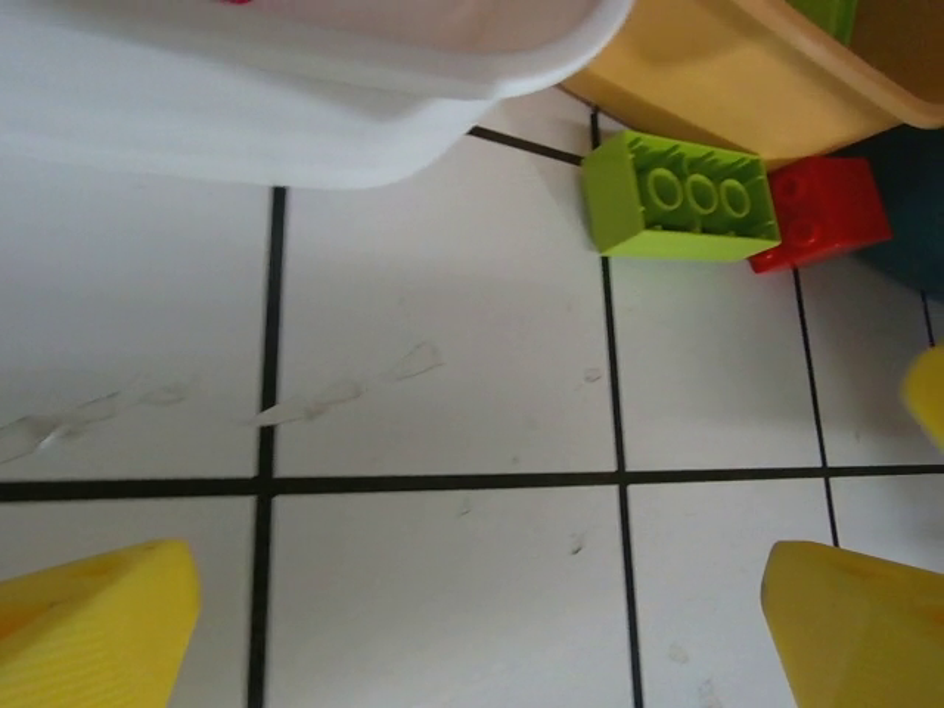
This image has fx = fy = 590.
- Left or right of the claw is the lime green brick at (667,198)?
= right
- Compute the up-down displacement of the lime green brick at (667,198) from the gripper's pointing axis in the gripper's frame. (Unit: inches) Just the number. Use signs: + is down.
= -1.5
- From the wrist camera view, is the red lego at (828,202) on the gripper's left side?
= No.
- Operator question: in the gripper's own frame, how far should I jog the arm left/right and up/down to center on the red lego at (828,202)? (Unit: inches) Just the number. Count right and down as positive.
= 4.7, -1.3
